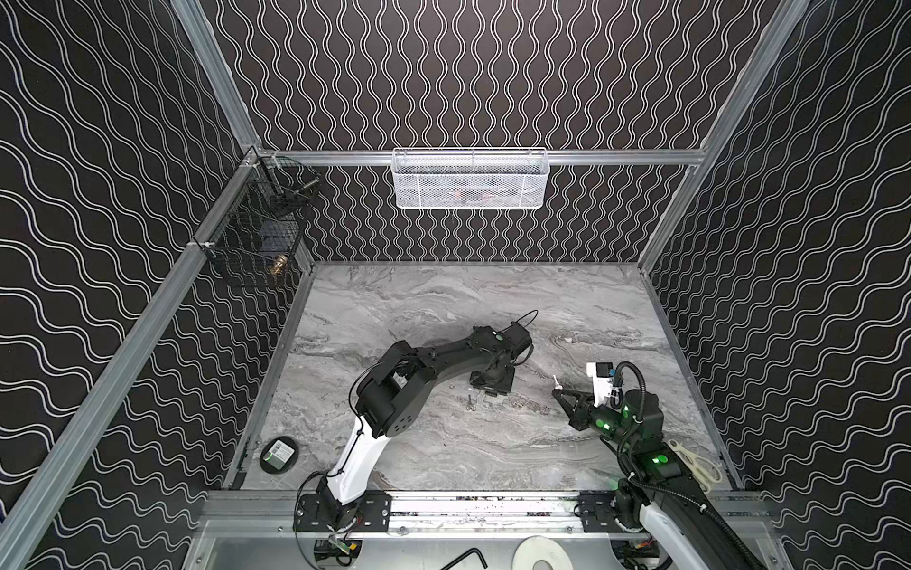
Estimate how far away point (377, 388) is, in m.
0.557
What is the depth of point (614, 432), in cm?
70.1
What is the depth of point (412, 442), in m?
0.859
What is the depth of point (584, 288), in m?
1.168
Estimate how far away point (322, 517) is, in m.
0.696
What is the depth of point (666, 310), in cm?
114.9
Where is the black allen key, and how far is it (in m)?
(474, 549), 0.714 m
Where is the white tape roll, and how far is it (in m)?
(533, 548), 0.711 m
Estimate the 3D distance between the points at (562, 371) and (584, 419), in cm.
26.0
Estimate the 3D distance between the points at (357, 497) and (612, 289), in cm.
94.3
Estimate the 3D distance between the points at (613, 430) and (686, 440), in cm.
31.1
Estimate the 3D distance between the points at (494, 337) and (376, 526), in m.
0.466
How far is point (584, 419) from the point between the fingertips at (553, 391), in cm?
10.7
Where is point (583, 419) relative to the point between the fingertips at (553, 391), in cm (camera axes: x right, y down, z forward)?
3.3, 3.3, -9.8
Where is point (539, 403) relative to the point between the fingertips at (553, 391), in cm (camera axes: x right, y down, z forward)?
-1.0, 5.9, 10.6
